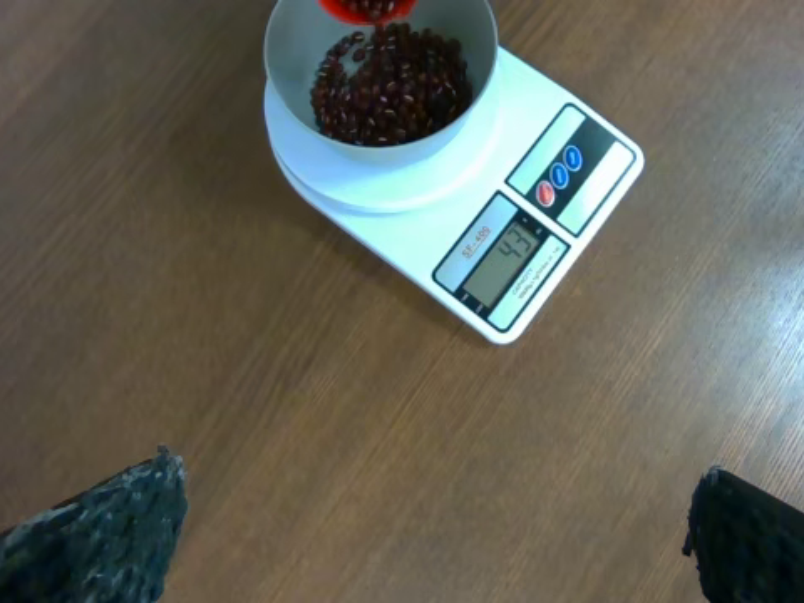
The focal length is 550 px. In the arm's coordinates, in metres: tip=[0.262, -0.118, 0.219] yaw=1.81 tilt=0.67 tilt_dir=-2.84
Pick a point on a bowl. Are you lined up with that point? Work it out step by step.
Bowl: pixel (305, 30)
Going straight down, the gripper lands at: (463, 443)
Gap right in the picture: about -0.088 m
Gap up in the picture: about 0.226 m
Picture right, in the arm's axes = (cos(yaw), sin(yaw)) = (cos(1.81), sin(1.81)) = (-0.237, 0.972)
Picture up, in the arm's axes = (-sin(yaw), cos(yaw)) = (-0.972, -0.237)
Move = gap right * picture right + gap up * picture up = -0.088 * (-0.237, 0.972) + 0.226 * (-0.972, -0.237) = (-0.199, -0.139) m
New position = tip + move = (0.262, -0.118) + (-0.199, -0.139) = (0.063, -0.257) m
Distance to move = sqrt((-0.199)^2 + (-0.139)^2) = 0.243 m
Lined up (within 0.02 m)? 0.243 >= 0.02, so no
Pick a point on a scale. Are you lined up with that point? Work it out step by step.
Scale: pixel (481, 218)
Going straight down, the gripper lands at: (463, 443)
Gap right in the picture: about 0.010 m
Gap up in the picture: about 0.131 m
Picture right, in the arm's axes = (cos(yaw), sin(yaw)) = (cos(1.81), sin(1.81)) = (-0.237, 0.972)
Picture up, in the arm's axes = (-sin(yaw), cos(yaw)) = (-0.972, -0.237)
Move = gap right * picture right + gap up * picture up = 0.010 * (-0.237, 0.972) + 0.131 * (-0.972, -0.237) = (-0.130, -0.021) m
New position = tip + move = (0.262, -0.118) + (-0.130, -0.021) = (0.132, -0.139) m
Distance to move = sqrt((-0.130)^2 + (-0.021)^2) = 0.132 m
Lined up (within 0.02 m)? 0.132 >= 0.02, so no
